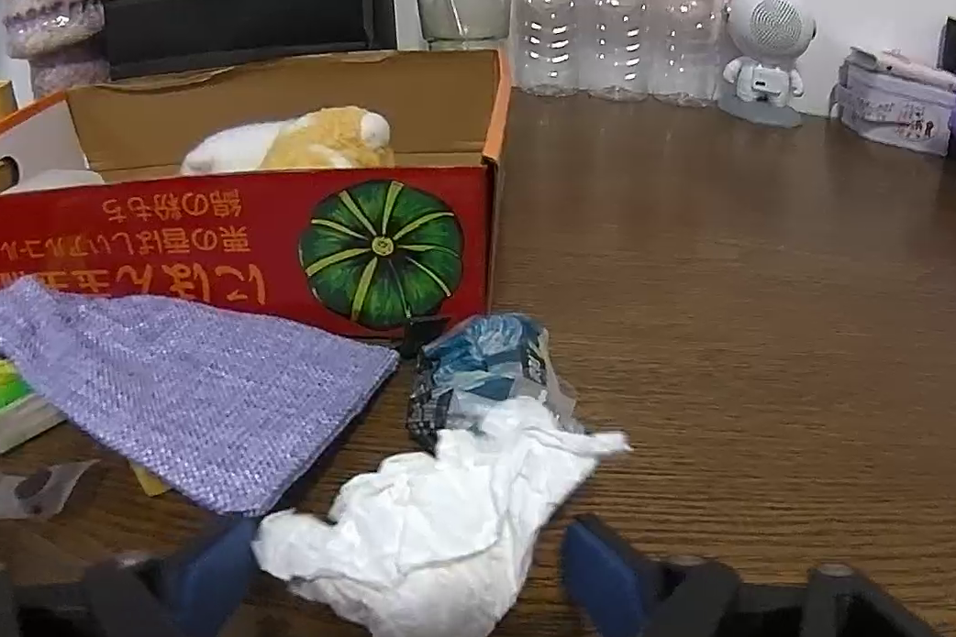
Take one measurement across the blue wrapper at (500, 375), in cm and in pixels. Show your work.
Real size: about 4.7 cm
Opposite edges: (412, 388), (554, 368)
Size in pixels = sqrt((554 - 412)^2 + (388 - 368)^2) = 143 px
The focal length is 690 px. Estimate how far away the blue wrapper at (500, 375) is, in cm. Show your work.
Distance from the camera = focal length * real size / size in pixels = 690 * 4.7 / 143 = 22.7 cm
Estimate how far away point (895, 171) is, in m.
0.432
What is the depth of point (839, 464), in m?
0.193
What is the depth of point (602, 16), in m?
0.528
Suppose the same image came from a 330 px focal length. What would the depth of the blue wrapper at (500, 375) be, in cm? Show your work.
Distance from the camera = focal length * real size / size in pixels = 330 * 4.7 / 143 = 10.8 cm
